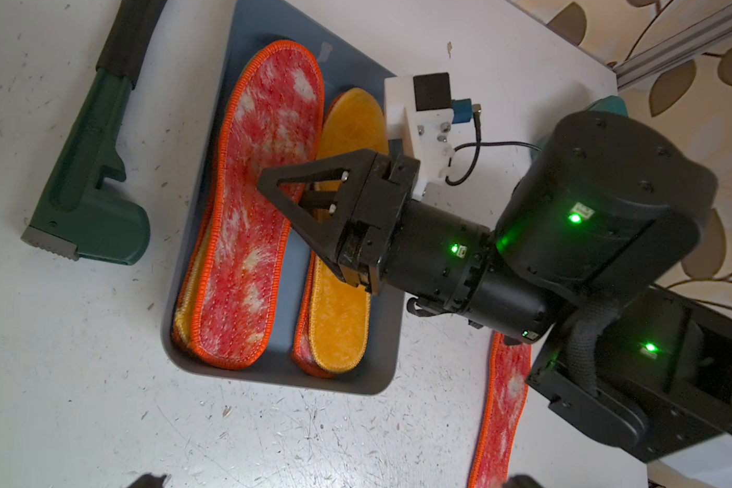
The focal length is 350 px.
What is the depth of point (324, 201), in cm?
23.1
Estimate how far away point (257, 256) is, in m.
0.258
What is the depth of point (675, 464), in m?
0.182
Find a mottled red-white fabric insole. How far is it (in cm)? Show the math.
Pixel: (270, 132)
Edges: (212, 363), (293, 42)
Apparent size = sqrt((293 - 212)^2 + (363 - 42)^2) = 331 px
Real size: about 24.4 cm
Depth = focal length * real size / apparent size = 350 * 24.4 / 331 = 25.8 cm
